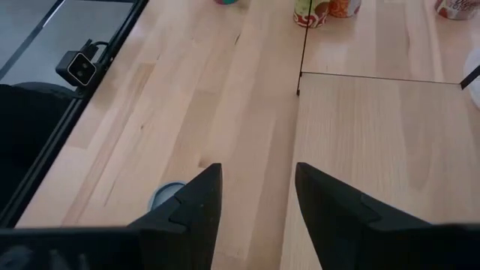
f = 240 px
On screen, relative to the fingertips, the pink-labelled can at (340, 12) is higher.
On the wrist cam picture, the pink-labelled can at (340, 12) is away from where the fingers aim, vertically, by 11 cm up.
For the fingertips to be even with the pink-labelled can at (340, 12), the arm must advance 38 cm.
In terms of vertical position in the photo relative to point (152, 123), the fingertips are further down.
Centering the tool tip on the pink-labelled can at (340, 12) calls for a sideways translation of 17 cm right.
